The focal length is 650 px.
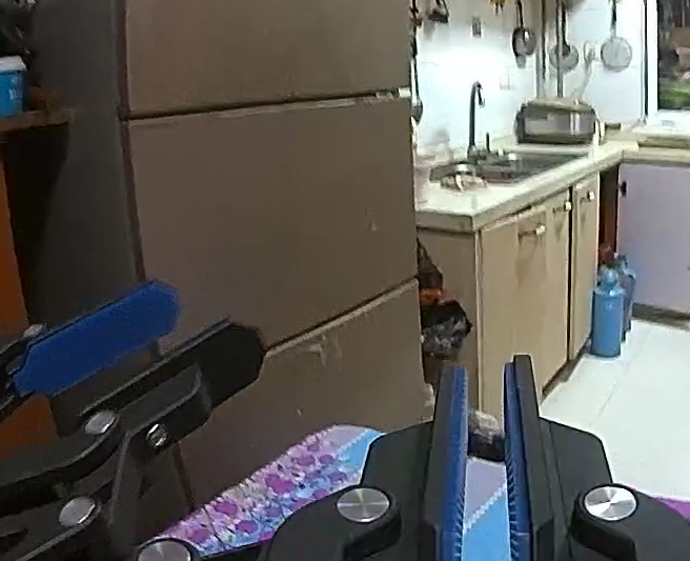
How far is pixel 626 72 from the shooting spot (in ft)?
9.60

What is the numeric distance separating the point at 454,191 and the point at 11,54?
4.275 ft

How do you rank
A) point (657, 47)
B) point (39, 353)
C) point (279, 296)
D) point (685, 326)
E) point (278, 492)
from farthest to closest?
1. point (657, 47)
2. point (685, 326)
3. point (279, 296)
4. point (278, 492)
5. point (39, 353)

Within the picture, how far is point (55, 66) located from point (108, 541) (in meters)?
0.95

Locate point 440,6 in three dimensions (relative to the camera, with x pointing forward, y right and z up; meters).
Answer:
(2.326, 0.342, 1.051)

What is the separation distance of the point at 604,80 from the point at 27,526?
11.031 ft

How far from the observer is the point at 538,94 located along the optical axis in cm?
311.1

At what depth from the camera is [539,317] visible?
1991mm

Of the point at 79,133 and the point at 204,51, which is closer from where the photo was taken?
the point at 204,51

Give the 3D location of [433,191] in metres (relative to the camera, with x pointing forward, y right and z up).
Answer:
(1.889, 0.261, 0.263)

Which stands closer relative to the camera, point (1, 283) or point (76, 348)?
point (76, 348)

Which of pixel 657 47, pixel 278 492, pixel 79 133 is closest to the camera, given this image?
pixel 278 492

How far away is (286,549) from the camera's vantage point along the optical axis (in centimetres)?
7.9

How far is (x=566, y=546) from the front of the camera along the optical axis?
79 mm

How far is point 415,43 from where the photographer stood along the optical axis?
2.23m

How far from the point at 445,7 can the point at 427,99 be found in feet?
1.34

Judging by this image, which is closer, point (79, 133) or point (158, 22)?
point (158, 22)

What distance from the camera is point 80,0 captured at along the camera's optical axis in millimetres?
799

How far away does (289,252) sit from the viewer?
974mm

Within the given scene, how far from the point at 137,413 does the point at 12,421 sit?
935mm

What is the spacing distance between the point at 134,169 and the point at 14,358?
2.026 feet

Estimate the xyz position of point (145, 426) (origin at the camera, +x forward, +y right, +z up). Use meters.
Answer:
(0.138, -0.045, -0.033)

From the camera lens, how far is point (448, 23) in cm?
238.7
